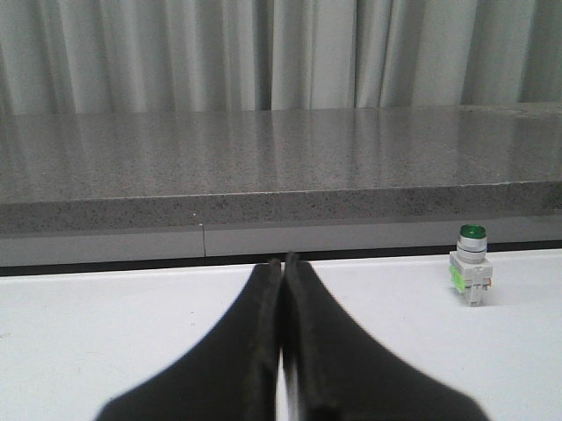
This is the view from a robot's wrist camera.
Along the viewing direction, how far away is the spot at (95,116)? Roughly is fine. 1059 mm
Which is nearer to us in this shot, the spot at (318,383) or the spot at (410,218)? the spot at (318,383)
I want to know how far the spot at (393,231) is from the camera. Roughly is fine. 549 mm
